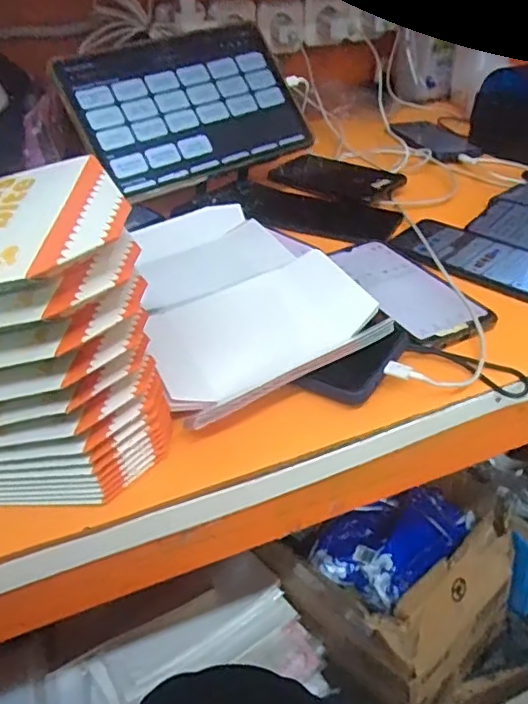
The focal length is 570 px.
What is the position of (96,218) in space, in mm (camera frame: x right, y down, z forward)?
(-83, -66, 285)

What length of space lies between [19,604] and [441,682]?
2.259 ft

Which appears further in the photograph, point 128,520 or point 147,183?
point 147,183

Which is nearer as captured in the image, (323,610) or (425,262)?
(425,262)

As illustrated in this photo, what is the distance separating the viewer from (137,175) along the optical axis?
0.595 meters

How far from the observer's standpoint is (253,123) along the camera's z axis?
65.7cm

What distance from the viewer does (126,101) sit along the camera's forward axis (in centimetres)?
60.9

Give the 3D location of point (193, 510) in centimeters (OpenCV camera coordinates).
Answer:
(-4.5, 10.0, 36.1)

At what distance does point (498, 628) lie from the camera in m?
0.885

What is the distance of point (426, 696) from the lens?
0.787 metres

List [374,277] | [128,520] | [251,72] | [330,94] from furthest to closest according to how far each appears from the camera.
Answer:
[330,94], [251,72], [374,277], [128,520]

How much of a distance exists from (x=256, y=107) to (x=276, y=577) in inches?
27.29

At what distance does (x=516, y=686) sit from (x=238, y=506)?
2.548 ft

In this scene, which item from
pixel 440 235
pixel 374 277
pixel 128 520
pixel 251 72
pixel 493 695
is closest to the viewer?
pixel 128 520

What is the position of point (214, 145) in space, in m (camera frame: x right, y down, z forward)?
(-0.054, -0.227, 0.631)

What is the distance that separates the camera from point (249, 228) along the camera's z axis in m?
0.599

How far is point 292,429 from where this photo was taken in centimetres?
46.2

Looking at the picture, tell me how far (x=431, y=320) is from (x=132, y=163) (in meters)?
0.346

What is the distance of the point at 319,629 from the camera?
0.882m

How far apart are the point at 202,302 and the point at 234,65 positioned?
33.1 centimetres

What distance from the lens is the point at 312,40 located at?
965 millimetres

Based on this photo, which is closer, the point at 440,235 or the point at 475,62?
the point at 440,235

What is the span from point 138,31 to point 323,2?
0.346 meters
